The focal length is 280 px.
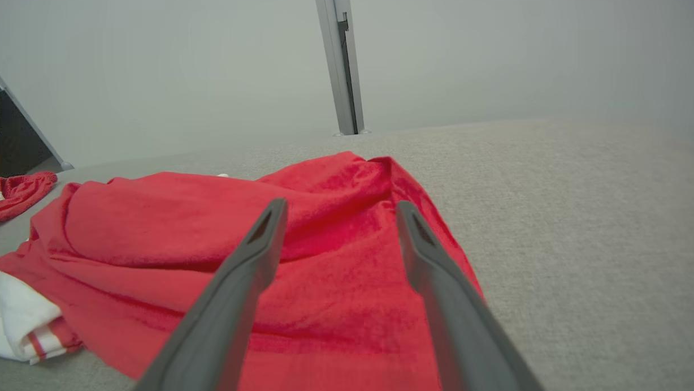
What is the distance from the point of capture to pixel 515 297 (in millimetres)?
165

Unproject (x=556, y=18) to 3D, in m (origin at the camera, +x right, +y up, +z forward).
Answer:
(0.394, 0.333, 0.499)

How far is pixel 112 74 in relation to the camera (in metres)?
0.682

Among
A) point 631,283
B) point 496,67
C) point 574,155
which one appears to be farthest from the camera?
point 496,67

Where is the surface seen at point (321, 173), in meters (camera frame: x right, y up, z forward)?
(-0.023, 0.020, 0.245)

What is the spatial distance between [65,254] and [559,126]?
20.58 inches

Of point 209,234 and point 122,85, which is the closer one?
point 209,234

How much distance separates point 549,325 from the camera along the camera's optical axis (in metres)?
0.151

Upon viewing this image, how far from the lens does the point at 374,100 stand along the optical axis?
64.3 cm

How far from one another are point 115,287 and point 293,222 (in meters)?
0.128

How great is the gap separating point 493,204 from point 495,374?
20.2 centimetres

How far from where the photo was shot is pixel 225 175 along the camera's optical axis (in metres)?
0.335

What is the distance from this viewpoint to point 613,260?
6.90 inches

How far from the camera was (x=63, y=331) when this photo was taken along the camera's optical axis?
176 millimetres

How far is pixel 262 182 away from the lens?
10.67 inches

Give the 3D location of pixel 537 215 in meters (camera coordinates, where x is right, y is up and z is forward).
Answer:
(0.149, -0.015, 0.214)

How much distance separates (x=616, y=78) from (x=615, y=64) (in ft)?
0.104

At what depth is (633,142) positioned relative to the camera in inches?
11.17

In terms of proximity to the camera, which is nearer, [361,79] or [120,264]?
[120,264]

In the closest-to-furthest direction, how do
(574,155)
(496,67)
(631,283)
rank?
(631,283) → (574,155) → (496,67)

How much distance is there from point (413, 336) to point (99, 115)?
101.6 cm

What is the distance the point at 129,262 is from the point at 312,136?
562 mm
